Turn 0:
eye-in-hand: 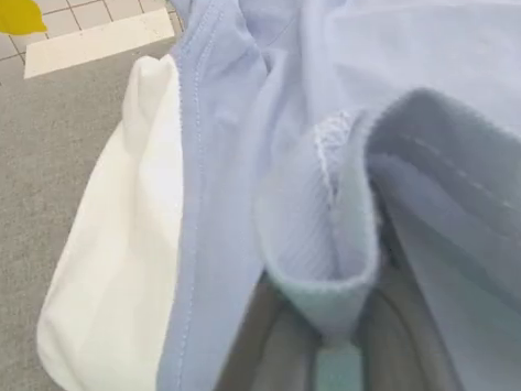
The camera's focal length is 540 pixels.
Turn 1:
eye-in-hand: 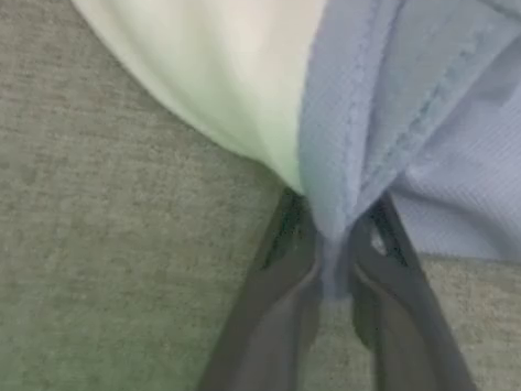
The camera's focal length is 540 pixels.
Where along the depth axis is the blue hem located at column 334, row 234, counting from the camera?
~8.9 centimetres.
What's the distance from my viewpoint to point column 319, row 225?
~9.0 centimetres.
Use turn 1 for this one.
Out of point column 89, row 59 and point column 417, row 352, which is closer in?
Point column 417, row 352.
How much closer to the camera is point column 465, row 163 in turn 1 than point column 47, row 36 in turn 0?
74.6 centimetres.
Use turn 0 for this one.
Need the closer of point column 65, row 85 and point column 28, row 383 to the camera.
Point column 28, row 383.
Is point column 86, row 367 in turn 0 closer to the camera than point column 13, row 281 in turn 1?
No.
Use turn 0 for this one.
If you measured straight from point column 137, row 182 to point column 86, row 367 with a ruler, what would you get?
~7.7 centimetres.
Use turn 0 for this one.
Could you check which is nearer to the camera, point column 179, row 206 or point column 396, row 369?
Point column 396, row 369.
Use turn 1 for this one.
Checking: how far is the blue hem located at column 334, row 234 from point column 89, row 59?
~6.1 centimetres.
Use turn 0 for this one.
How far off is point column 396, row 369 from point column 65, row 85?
~34.4 centimetres.
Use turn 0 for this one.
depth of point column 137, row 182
~23.9 centimetres.
